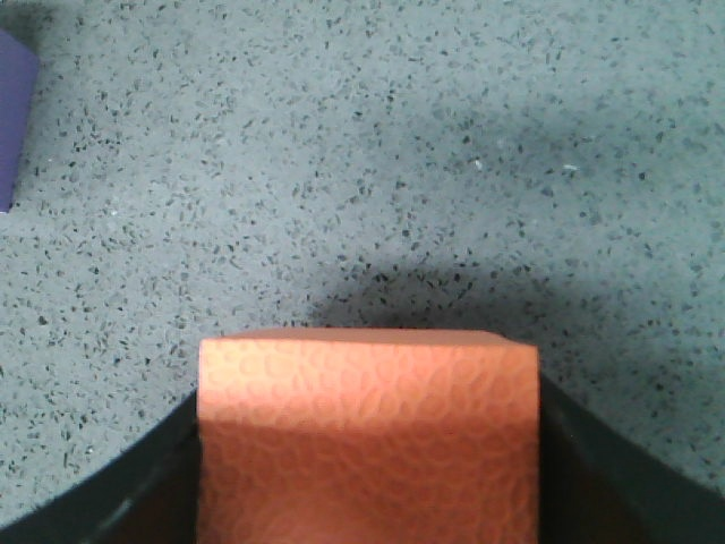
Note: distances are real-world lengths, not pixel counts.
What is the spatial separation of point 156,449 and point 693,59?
0.19m

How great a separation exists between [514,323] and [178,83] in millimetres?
141

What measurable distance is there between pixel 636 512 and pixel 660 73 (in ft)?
0.52

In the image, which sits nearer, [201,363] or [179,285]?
[201,363]

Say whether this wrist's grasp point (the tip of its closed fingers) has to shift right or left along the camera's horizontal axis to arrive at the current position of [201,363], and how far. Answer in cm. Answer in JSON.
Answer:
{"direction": "left", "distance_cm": 2.8}

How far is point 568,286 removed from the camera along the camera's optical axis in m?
0.17

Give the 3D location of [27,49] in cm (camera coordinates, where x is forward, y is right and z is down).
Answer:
(19.6, -11.6, -7.3)

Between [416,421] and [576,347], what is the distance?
10.1 centimetres

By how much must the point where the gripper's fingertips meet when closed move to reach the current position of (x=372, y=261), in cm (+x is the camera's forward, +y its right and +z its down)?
(6.4, 0.1, -3.1)

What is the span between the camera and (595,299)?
171 millimetres

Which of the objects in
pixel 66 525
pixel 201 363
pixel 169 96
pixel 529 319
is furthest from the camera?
pixel 169 96

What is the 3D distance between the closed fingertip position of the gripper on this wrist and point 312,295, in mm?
70

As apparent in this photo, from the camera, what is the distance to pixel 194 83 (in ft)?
0.65

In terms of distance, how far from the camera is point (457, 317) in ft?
0.57

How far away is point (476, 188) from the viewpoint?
0.18m

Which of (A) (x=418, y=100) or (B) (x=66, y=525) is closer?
(B) (x=66, y=525)

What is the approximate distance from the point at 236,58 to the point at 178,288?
8.3 centimetres

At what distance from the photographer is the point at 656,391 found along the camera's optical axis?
6.48 inches

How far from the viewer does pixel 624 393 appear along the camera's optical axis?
165 mm

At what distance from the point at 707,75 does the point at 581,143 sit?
0.04m

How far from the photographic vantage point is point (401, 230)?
181 millimetres

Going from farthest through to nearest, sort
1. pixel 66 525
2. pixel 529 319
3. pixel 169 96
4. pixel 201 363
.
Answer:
pixel 169 96, pixel 529 319, pixel 201 363, pixel 66 525

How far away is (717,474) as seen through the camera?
0.16 meters

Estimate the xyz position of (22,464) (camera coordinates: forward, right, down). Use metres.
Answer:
(0.182, -0.109, 0.066)

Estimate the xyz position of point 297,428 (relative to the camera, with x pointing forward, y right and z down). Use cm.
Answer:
(8.7, -1.0, 2.6)

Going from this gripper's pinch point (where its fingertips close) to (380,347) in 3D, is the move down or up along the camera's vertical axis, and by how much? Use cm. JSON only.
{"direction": "up", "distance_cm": 1.8}
